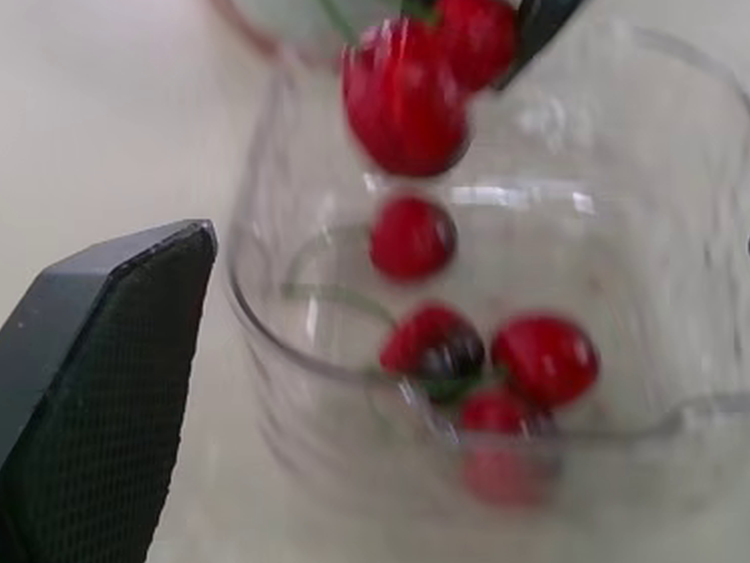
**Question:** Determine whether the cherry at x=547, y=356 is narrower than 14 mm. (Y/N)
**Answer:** N

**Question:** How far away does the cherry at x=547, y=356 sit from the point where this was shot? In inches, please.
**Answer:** Approximately 9.0 in

